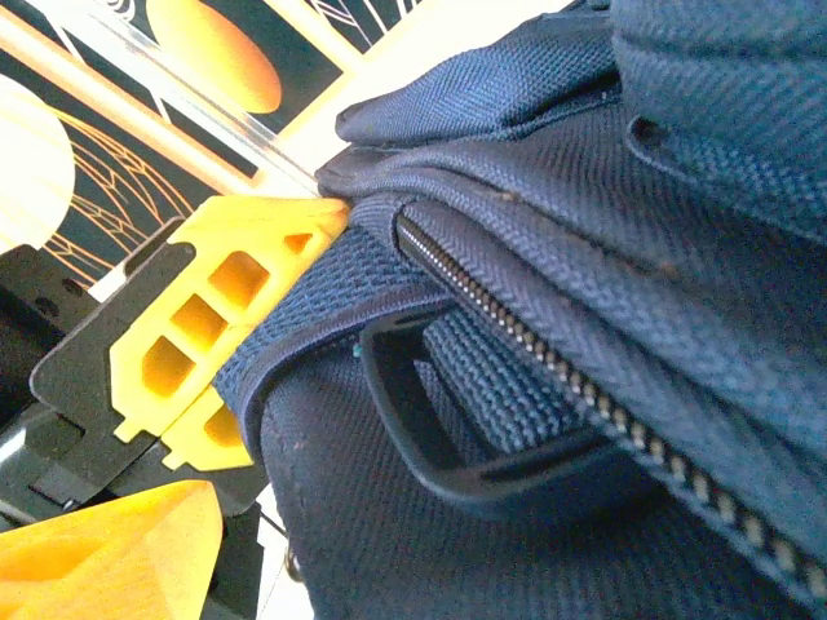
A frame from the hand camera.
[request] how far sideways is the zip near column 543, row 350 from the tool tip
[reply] 1.4 cm right.
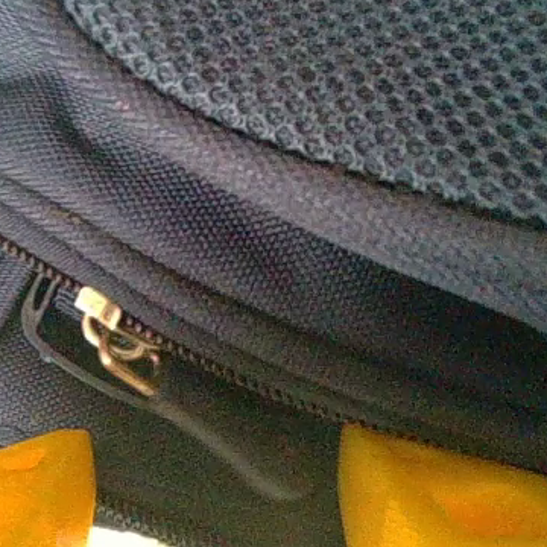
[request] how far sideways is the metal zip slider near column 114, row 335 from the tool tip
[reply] 1.5 cm left.
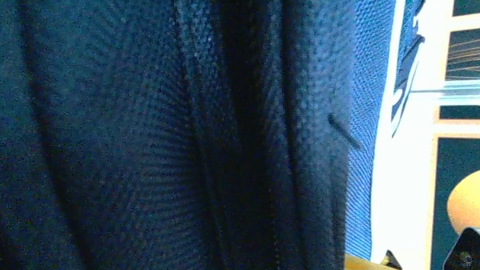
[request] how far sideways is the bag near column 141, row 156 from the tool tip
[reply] 1.7 cm left.
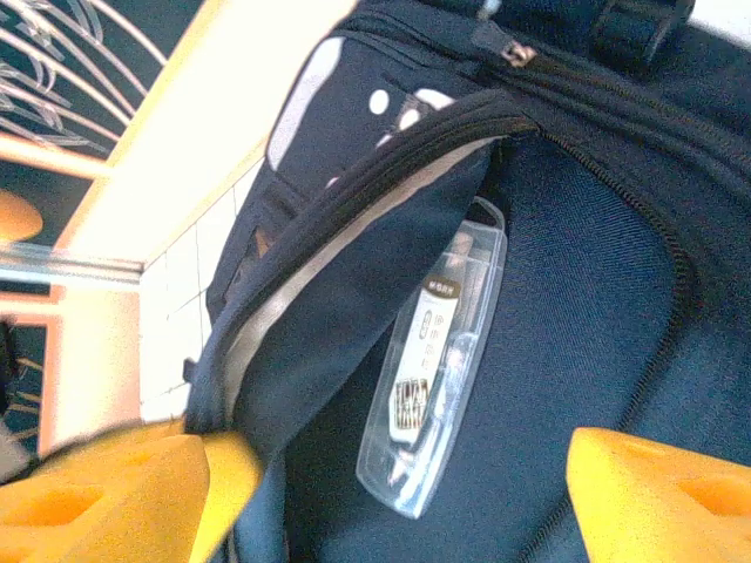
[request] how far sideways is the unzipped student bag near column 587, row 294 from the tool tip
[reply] 7.3 cm right.
